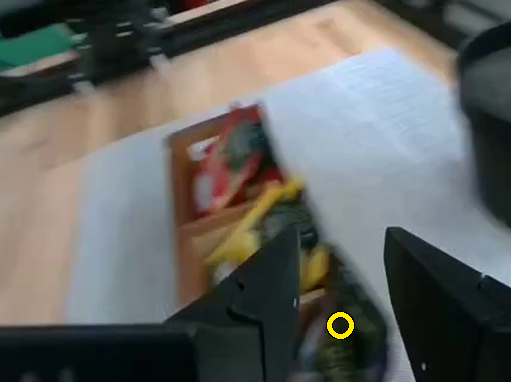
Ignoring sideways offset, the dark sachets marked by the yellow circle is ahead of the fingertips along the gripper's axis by 2 cm.
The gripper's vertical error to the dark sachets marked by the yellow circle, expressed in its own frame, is 5 cm down.
